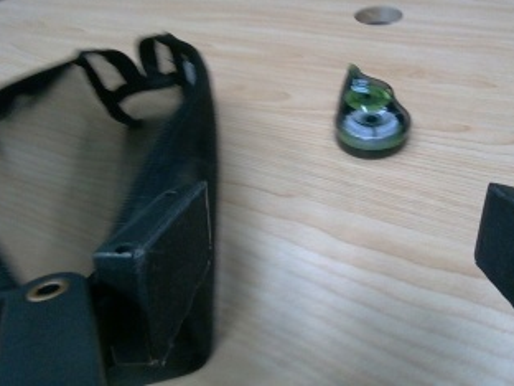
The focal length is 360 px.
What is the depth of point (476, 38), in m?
0.321
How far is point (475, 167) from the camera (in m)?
0.213
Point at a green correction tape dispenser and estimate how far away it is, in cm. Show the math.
Pixel: (373, 121)
Endpoints: (340, 107), (409, 122)
Size in pixels = √((409 − 340)² + (122 − 107)²) = 71 px
Real size ≈ 4.7 cm
Depth = focal length × real size / size in pixels = 360 × 4.7 / 71 = 23.8 cm
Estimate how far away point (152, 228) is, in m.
0.072
